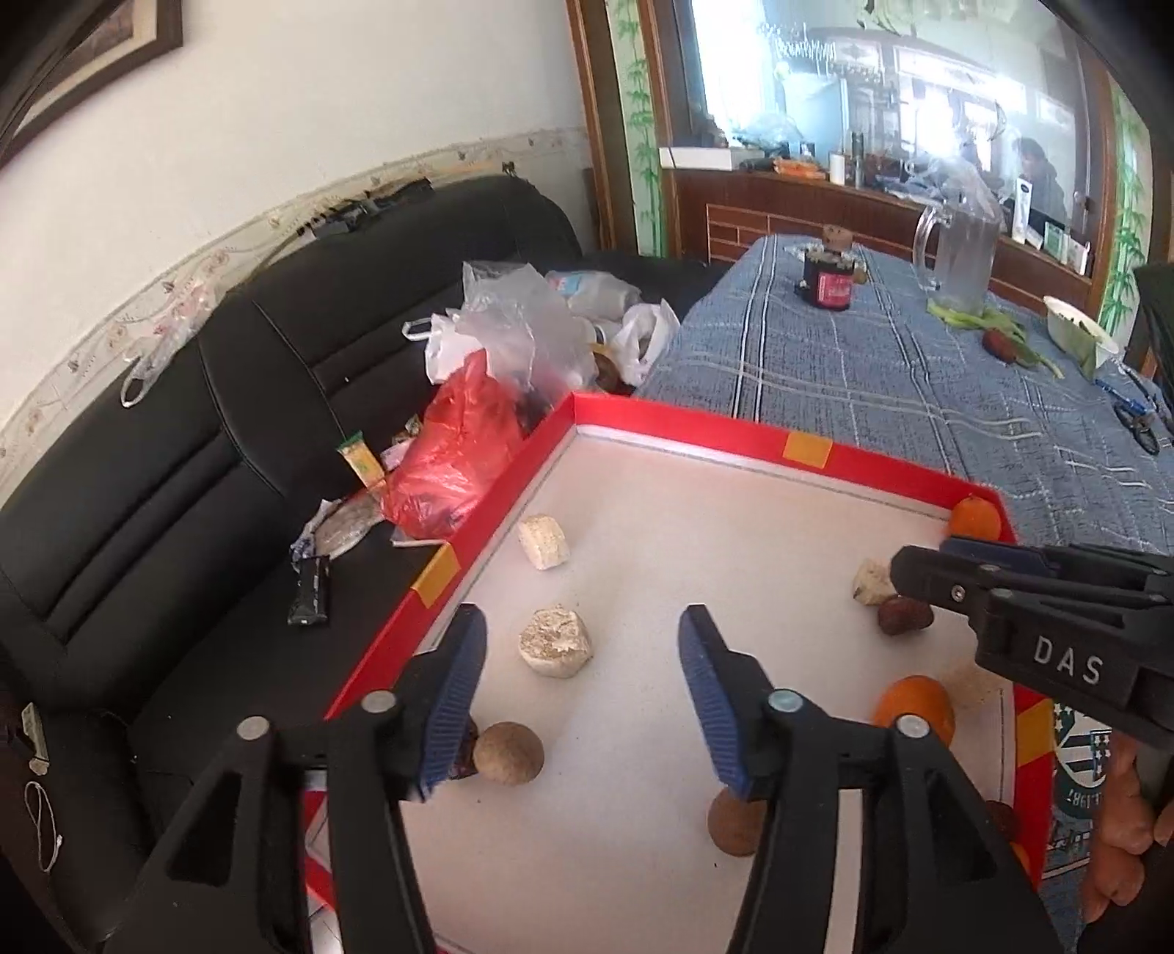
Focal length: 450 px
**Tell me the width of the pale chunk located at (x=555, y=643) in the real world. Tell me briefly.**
1.0 in or so.

